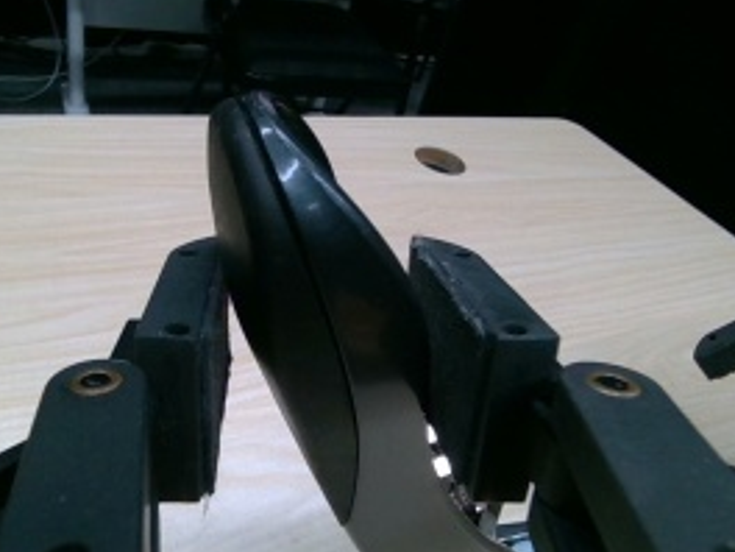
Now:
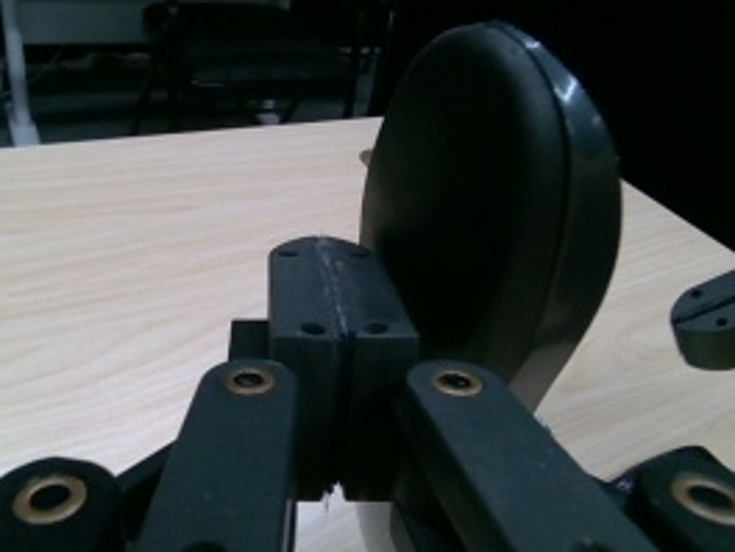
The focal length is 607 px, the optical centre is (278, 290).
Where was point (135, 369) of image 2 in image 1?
hidden
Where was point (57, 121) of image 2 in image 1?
[109, 104]
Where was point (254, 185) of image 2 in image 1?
hidden
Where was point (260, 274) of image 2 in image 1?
hidden
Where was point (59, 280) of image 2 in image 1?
[113, 243]
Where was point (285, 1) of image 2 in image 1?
[345, 1]
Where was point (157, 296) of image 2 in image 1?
hidden
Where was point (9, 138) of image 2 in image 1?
[62, 117]
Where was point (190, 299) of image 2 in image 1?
hidden
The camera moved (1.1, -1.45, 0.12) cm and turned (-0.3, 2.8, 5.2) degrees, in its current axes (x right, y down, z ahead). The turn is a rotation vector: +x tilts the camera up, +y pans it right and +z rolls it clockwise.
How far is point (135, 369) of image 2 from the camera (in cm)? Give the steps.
Match in image 1: hidden, so can't triangulate
Estimated depth ≈ 33.7 cm
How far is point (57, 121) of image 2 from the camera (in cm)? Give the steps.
Match in image 1: (109, 104)
Lens distortion: small
With the camera's turn undone = (109, 104) rotated by (0.3, -2.8, -5.2) degrees = (60, 115)
Parallax in y = 115 − 121 = -6 px, too small to triangulate
Estimated depth ≈ 177.6 cm
